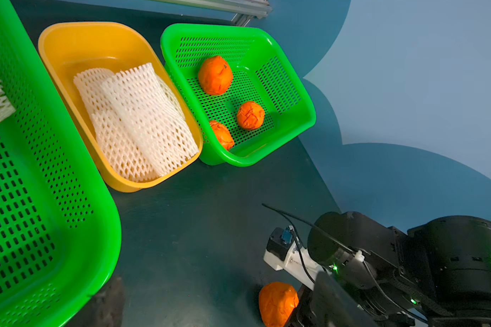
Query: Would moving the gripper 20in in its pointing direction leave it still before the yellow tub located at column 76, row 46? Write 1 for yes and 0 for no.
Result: 0
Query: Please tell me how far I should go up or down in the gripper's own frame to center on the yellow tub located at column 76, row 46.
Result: 40mm up
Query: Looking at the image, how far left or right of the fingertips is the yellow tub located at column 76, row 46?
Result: 213mm to the left
